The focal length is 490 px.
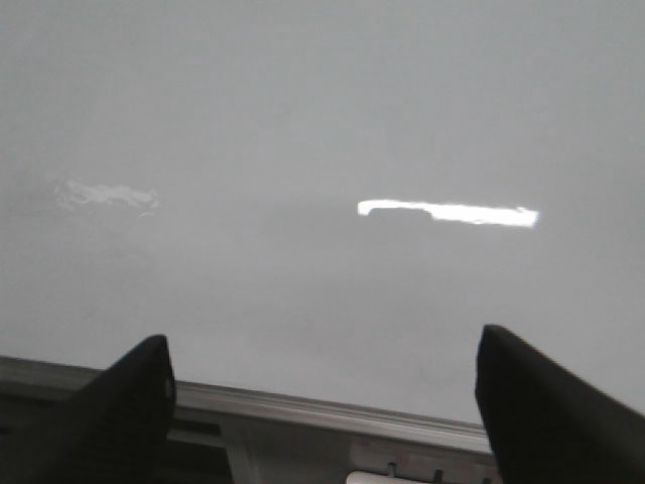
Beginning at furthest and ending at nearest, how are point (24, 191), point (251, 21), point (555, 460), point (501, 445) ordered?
point (24, 191) → point (251, 21) → point (501, 445) → point (555, 460)

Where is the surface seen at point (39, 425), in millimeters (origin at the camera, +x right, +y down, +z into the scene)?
(-44, 30, 77)

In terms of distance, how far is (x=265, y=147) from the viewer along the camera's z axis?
0.34m

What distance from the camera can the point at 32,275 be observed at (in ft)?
1.23

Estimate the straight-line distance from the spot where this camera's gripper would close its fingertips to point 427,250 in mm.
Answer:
221

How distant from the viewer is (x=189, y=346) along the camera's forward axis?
0.36m

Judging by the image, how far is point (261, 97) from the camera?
0.34 m

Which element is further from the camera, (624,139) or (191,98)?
(191,98)

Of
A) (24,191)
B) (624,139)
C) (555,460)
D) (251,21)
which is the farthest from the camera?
(24,191)

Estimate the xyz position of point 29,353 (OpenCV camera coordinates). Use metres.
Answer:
(-0.226, 0.093, 0.379)

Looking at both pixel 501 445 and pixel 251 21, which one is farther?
pixel 251 21

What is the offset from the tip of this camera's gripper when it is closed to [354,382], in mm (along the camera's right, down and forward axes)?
(18, 72, 223)

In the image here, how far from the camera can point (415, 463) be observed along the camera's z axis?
0.43 metres

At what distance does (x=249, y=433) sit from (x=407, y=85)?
0.31 metres

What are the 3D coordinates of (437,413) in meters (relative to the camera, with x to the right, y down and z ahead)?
(0.074, 0.122, 0.332)

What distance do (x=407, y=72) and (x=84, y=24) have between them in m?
0.23

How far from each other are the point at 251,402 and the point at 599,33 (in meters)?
0.33

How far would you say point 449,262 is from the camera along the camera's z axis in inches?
12.80

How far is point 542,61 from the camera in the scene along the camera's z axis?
1.017 ft

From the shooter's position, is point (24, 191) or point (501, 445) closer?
point (501, 445)

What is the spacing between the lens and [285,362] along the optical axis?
1.138 feet

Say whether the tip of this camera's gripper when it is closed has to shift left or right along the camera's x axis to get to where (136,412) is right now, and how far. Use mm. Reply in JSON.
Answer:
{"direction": "left", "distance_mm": 33}

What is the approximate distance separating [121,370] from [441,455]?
304mm

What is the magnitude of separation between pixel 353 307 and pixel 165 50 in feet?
0.73

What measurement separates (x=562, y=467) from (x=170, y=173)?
1.065 ft

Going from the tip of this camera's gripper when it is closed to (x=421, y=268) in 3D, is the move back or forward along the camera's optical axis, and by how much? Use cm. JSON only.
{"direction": "forward", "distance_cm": 21.1}

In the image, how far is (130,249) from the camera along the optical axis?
0.36 metres
